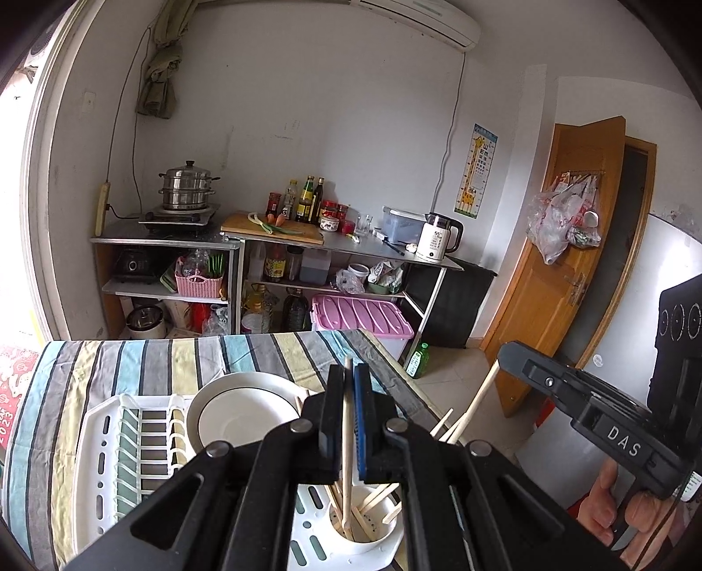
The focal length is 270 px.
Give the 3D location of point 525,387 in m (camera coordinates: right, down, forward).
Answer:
(1.077, 0.515, 1.307)

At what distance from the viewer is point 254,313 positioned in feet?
4.57

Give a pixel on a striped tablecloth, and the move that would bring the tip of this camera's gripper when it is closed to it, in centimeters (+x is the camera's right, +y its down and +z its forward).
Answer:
[132,365], offset (-36.2, 7.2, 21.0)

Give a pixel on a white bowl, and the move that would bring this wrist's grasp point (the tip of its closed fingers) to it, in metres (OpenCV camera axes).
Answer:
[237,417], offset (-0.128, 0.102, 0.148)

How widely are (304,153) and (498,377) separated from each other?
192.1cm

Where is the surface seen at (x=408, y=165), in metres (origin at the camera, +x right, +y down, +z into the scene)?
(0.376, -0.836, 1.477)

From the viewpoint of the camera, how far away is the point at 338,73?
3.689 ft

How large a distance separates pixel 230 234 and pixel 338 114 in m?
0.92

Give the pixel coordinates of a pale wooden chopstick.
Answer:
[347, 439]

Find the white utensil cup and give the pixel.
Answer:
(386, 534)

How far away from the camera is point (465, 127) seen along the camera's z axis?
1413mm

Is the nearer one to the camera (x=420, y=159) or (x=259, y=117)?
(x=259, y=117)

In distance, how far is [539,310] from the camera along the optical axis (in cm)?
140.8

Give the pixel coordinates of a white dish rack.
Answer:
(101, 444)

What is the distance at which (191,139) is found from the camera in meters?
1.08

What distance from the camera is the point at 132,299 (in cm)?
111.9

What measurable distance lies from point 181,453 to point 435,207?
1.82m

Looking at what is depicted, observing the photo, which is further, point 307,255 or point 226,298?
point 307,255

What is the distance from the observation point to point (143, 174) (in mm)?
1056

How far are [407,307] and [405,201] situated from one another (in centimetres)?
67.0

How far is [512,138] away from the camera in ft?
4.95

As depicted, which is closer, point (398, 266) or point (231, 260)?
point (231, 260)
